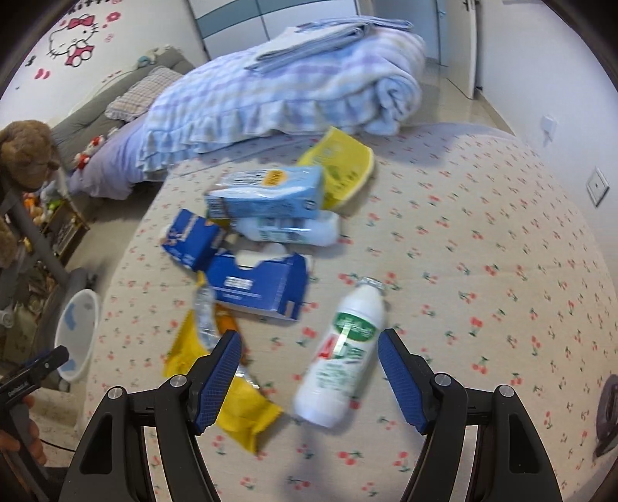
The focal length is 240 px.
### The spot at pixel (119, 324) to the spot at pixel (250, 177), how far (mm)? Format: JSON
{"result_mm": 262}

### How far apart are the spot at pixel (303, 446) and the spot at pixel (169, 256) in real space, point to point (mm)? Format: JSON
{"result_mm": 280}

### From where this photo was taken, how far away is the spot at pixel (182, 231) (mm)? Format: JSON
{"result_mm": 261}

